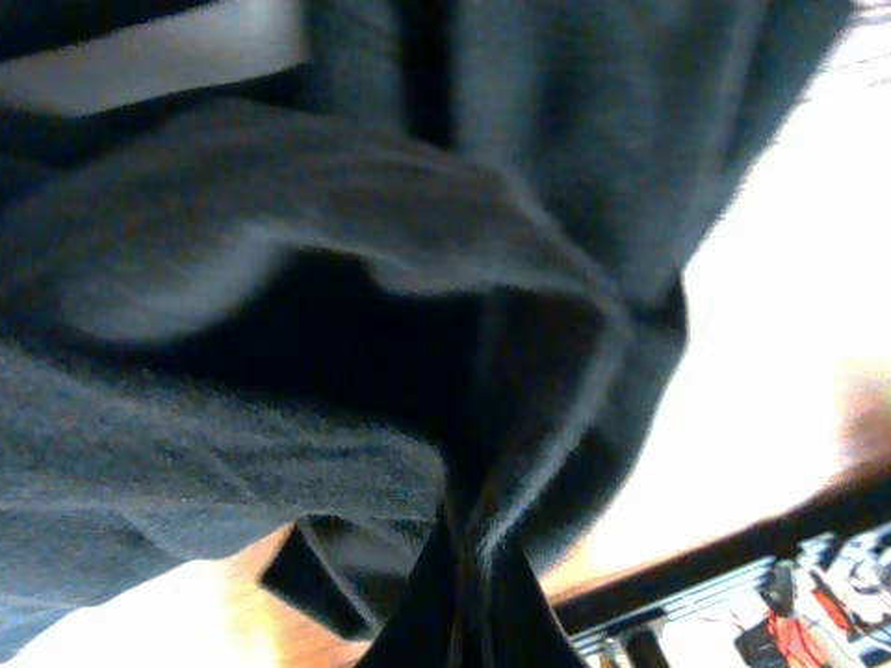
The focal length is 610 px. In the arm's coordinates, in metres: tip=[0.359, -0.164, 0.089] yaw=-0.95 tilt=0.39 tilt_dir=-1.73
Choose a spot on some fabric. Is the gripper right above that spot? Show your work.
Fabric: pixel (284, 297)
Spot straight below the gripper: (395, 289)
Error right in the image ≈ -0.026 m
Error up in the image ≈ 0.004 m
Image right, in the arm's axes = (cos(yaw), sin(yaw)) = (cos(-0.95), sin(-0.95)) = (0.582, -0.813)
Image up, in the arm's axes = (-sin(yaw), cos(yaw)) = (0.813, 0.582)
Move = error right × image right + error up × image up = -0.026 × (0.582, -0.813) + 0.004 × (0.813, 0.582) = (-0.012, 0.023) m
Target = tip + move = (0.359, -0.164) + (-0.012, 0.023) = (0.347, -0.141) m
Length of the move = √((-0.012)² + 0.023²) = 0.026 m
Lined up (within 0.02 m)? 0.026 ≥ 0.02, so no
